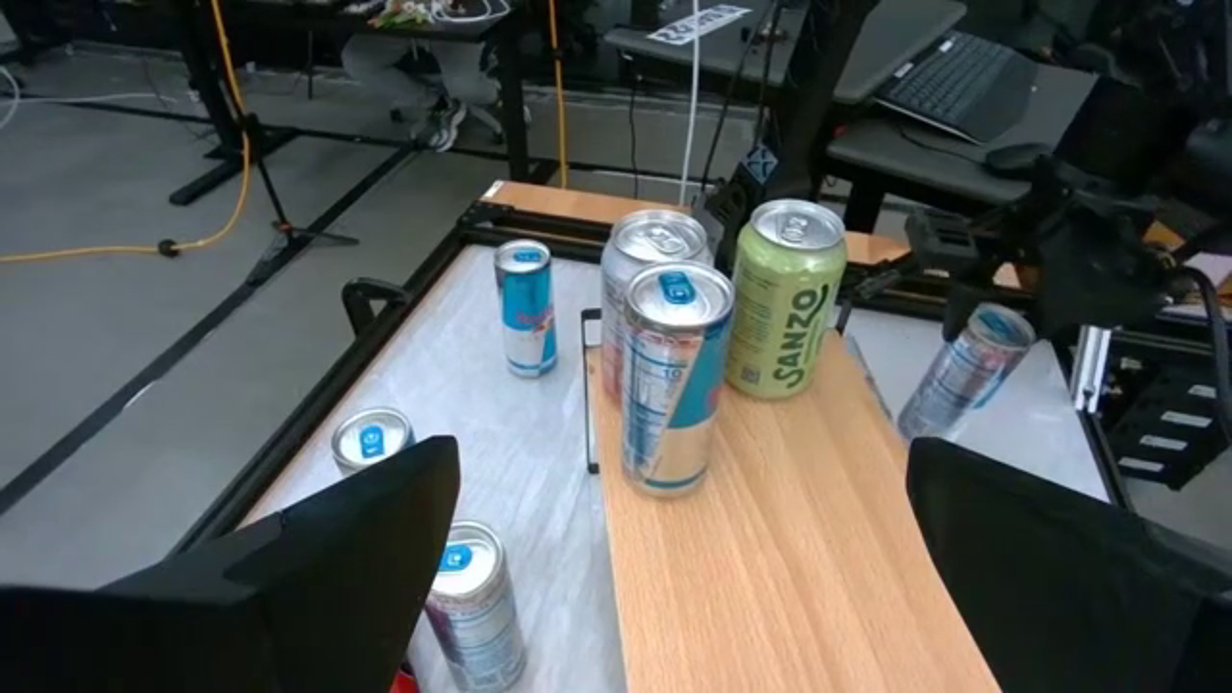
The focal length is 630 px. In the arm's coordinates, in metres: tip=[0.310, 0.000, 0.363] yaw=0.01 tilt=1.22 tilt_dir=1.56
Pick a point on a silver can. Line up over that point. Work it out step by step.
Silver can: at (472, 613)
Where the gripper would land: below the image
Error right in the image ≈ -0.083 m
Error up in the image ≈ 0.100 m
Image right, in the arm's axes = (cos(yaw), sin(yaw)) = (cos(0.01), sin(0.01)) = (1.000, 0.010)
Image up, in the arm's axes = (-sin(yaw), cos(yaw)) = (-0.010, 1.000)
Move = error right × image right + error up × image up = -0.083 × (1.000, 0.010) + 0.100 × (-0.010, 1.000) = (-0.084, 0.099) m
Target = tip + move = (0.310, 0.000) + (-0.084, 0.099) = (0.226, 0.099) m
Distance to move = √((-0.084)² + 0.099²) = 0.130 m
Lined up before moving (within 0.02 m)? 0.130 ≥ 0.02, so no
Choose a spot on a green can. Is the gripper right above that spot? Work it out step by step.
Green can: at (794, 243)
Where the gripper would land: below the image
Error right in the image ≈ 0.093 m
Error up in the image ≈ 0.240 m
Image right, in the arm's axes = (cos(yaw), sin(yaw)) = (cos(0.01), sin(0.01)) = (1.000, 0.010)
Image up, in the arm's axes = (-sin(yaw), cos(yaw)) = (-0.010, 1.000)
Move = error right × image right + error up × image up = 0.093 × (1.000, 0.010) + 0.240 × (-0.010, 1.000) = (0.091, 0.241) m
Target = tip + move = (0.310, 0.000) + (0.091, 0.241) = (0.401, 0.241) m
Distance to move = √(0.091² + 0.241²) = 0.258 m
Lined up (within 0.02 m)? 0.258 ≥ 0.02, so no
